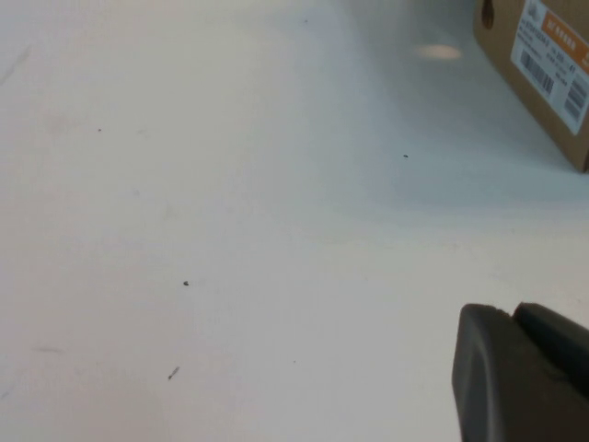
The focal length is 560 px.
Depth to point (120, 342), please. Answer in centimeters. roughly 25.1 centimeters
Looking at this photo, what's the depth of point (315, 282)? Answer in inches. roughly 11.0 inches
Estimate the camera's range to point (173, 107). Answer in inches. roughly 15.8 inches
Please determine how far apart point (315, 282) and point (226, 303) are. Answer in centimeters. roughly 4.5 centimeters
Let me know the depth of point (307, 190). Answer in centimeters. roughly 33.5 centimeters
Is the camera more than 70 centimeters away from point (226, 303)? no
